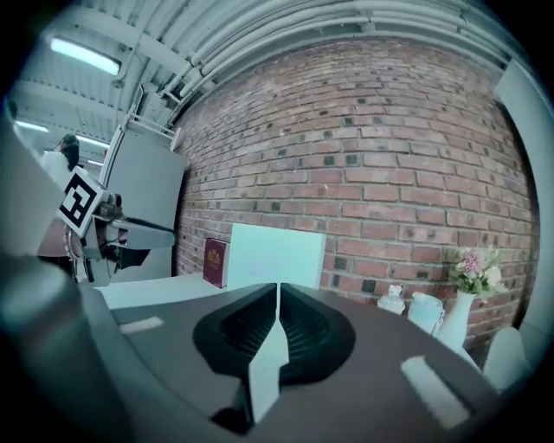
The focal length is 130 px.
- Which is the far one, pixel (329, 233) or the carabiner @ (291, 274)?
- This photo doesn't show any carabiner.
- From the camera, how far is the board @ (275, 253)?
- 275 millimetres.
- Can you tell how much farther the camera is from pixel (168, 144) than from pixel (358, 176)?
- 748 millimetres.
